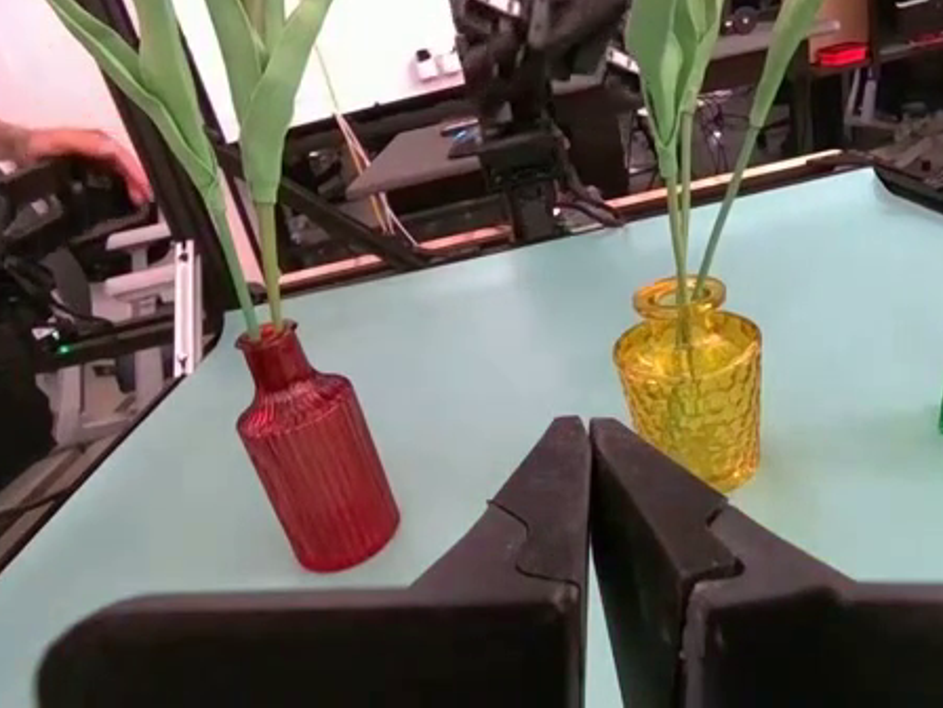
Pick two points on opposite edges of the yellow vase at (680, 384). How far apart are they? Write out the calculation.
Physical size ≈ 6.5 cm
Edge pixels: (622, 384), (758, 384)
Size in the image = 758 − 622 = 136 px
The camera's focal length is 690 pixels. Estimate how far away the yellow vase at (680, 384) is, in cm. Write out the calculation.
Distance from the camera = focal length × physical size ÷ size in the image = 690 × 6.5 ÷ 136 = 33.0 cm
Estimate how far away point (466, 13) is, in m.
0.516
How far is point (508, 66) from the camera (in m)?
0.581
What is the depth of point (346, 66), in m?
3.156
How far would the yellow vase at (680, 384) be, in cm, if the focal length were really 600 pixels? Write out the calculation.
Distance from the camera = focal length × physical size ÷ size in the image = 600 × 6.5 ÷ 136 = 28.7 cm
